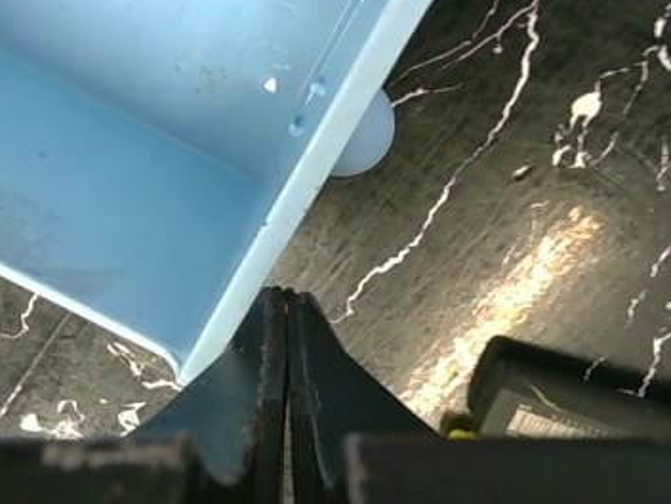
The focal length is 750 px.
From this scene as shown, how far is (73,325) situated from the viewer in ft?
0.660

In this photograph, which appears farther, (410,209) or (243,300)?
(410,209)

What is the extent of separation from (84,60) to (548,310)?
12.9 centimetres

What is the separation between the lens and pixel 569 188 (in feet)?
0.591

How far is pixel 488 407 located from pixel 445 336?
0.022 metres

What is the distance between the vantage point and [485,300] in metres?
0.193

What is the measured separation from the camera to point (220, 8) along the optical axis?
0.163 m

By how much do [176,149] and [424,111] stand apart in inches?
2.33

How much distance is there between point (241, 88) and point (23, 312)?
0.088 m

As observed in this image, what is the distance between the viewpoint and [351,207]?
18.4 centimetres

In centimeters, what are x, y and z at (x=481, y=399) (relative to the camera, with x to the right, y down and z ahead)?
(3.9, 3.9, 20.4)

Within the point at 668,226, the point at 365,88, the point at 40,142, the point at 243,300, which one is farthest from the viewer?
the point at 668,226

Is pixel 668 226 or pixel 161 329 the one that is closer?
pixel 161 329

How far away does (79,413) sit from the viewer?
0.213 m

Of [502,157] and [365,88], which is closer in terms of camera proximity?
[365,88]

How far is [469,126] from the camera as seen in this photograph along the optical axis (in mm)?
175

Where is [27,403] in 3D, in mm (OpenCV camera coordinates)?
(-89, 44, 213)

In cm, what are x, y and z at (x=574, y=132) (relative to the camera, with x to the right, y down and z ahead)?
(5.5, -2.8, 17.4)

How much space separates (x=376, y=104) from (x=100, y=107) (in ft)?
0.214

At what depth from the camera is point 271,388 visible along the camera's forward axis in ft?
0.311

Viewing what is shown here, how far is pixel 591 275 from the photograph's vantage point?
0.189m

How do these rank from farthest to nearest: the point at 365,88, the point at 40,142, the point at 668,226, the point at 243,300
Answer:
1. the point at 668,226
2. the point at 40,142
3. the point at 243,300
4. the point at 365,88

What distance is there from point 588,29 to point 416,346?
0.089 m
